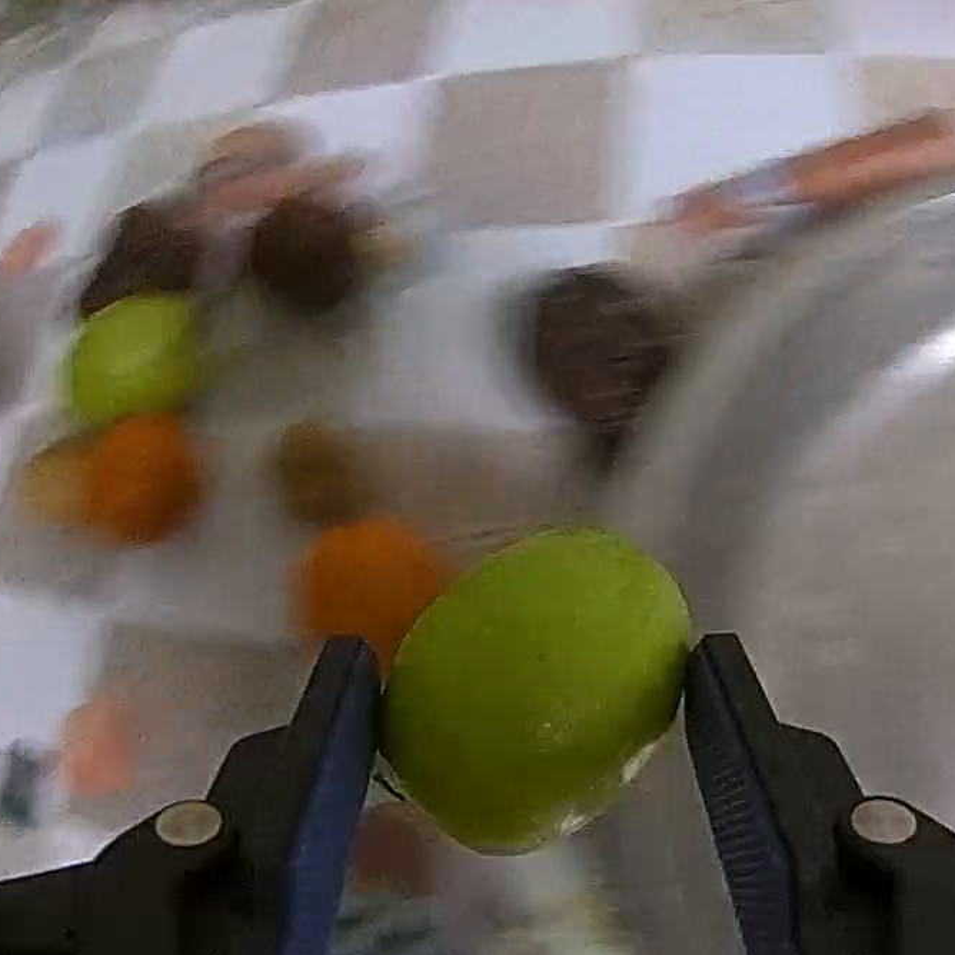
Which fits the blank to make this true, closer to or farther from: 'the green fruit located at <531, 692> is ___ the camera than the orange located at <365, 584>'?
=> closer to
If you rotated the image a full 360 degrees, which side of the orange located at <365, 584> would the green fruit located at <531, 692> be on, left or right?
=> right
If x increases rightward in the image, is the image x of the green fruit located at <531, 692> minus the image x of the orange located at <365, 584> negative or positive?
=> positive
